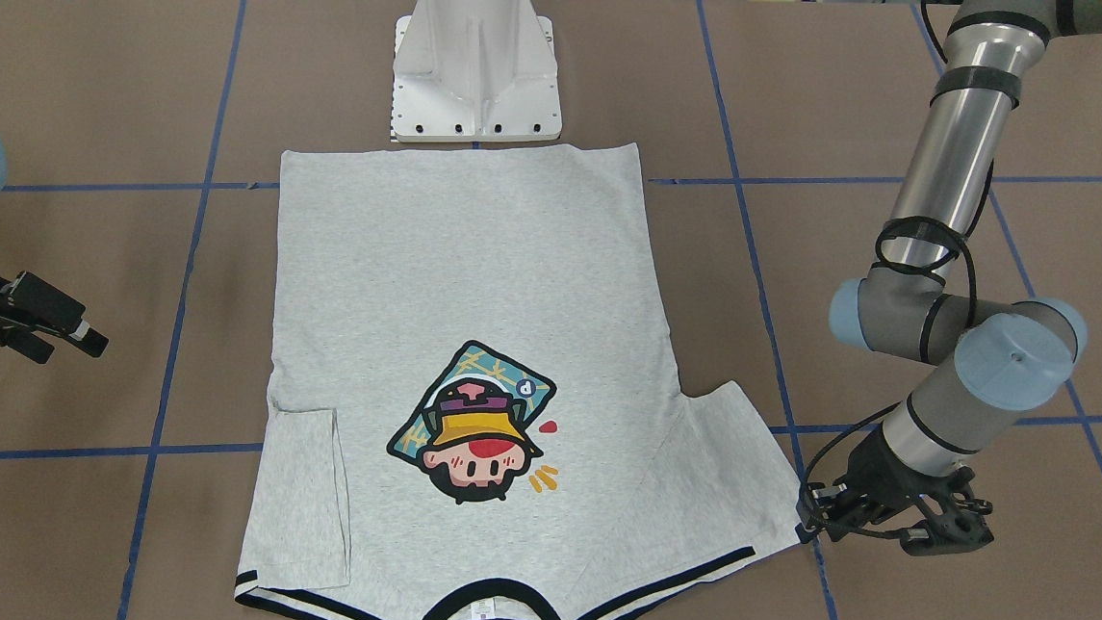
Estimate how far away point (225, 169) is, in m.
0.99
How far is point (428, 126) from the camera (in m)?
1.02
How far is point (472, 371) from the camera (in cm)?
87.0
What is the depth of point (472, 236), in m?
0.96
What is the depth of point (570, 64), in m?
1.11
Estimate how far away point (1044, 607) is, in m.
0.78
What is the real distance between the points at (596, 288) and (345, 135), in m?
0.46
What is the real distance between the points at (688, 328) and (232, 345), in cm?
61.4
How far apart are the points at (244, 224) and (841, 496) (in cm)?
84.6
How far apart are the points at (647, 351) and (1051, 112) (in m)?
0.86
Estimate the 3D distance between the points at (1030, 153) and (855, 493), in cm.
77.3
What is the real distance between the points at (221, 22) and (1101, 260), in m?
1.44
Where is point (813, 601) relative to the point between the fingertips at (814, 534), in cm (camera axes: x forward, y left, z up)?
-0.7, 0.4, -7.5
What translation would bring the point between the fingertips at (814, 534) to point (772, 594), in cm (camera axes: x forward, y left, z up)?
-0.6, 5.1, -6.8
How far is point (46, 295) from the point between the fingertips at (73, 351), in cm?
10.5
